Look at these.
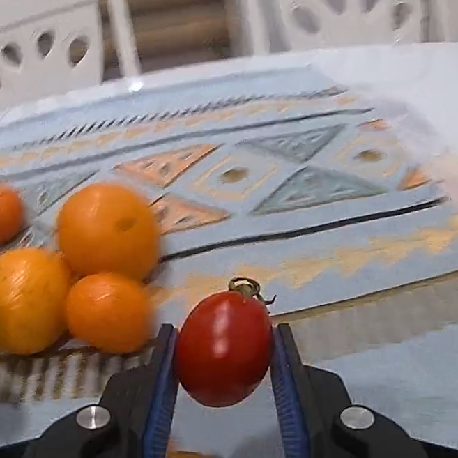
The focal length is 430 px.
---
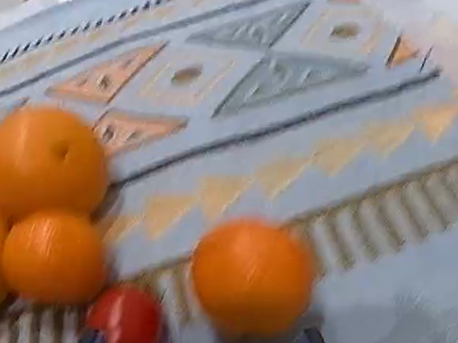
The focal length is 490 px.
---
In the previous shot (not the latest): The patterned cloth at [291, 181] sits 287 mm from the camera.
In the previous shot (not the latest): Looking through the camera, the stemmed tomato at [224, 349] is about 104 mm away.
